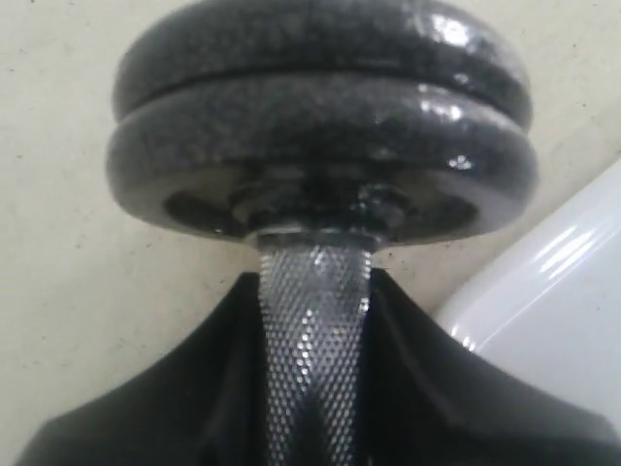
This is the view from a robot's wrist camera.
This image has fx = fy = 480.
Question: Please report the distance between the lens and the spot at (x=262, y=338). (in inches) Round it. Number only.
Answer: 4

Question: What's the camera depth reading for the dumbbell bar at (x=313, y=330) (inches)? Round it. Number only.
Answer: 4

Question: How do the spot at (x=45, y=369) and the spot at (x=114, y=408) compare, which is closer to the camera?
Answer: spot at (x=114, y=408)

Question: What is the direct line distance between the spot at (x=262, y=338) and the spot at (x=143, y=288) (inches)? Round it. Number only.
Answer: 3

